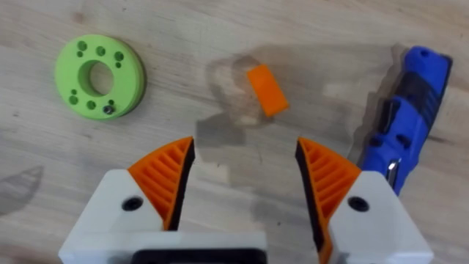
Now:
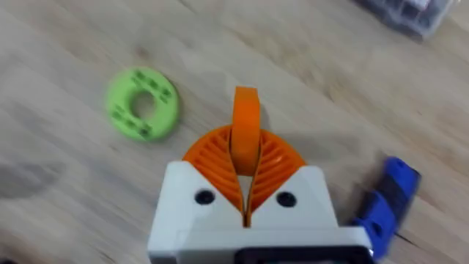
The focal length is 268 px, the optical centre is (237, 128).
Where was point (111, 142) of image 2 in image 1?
[80, 130]
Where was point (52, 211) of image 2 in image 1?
[55, 215]
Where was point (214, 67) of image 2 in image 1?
[161, 1]
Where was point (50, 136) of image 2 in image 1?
[14, 143]
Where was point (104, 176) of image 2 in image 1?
[89, 167]
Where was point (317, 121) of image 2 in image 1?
[309, 31]
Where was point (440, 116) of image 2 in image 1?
out of view
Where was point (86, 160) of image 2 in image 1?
[63, 156]
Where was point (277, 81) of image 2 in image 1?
out of view
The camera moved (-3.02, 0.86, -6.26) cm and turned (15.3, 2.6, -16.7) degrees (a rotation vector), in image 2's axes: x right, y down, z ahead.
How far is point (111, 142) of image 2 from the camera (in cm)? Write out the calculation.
Match in image 1: (80, 130)
Lens distortion: small
With the camera's turn undone = (80, 130) rotated by (-15.3, -2.6, 16.7) degrees = (57, 153)
Parallax in x = 57 − 111 = -54 px
Pixels from centre = 57 − 237 = -180 px
Depth = (focal length × move right − pixels from centre × move ahead) ÷ parallax = (268 × (-3.02) − (-180) × (-6.26)) ÷ (-54) = (-809.36 − 1126.8) ÷ (-54) = -1936.16 ÷ (-54) = 35.9 cm
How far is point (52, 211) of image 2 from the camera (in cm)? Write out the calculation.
Match in image 1: (55, 215)
Lens distortion: small
With the camera's turn undone = (55, 215) rotated by (-15.3, -2.6, 16.7) degrees = (-15, 237)
Parallax in x = -15 − 52 = -67 px
Pixels from centre = -15 − 237 = -252 px
Depth = (focal length × move right − pixels from centre × move ahead) ÷ parallax = (268 × (-3.02) − (-252) × (-6.26)) ÷ (-67) = (-809.36 − 1577.52) ÷ (-67) = -2386.88 ÷ (-67) = 35.6 cm
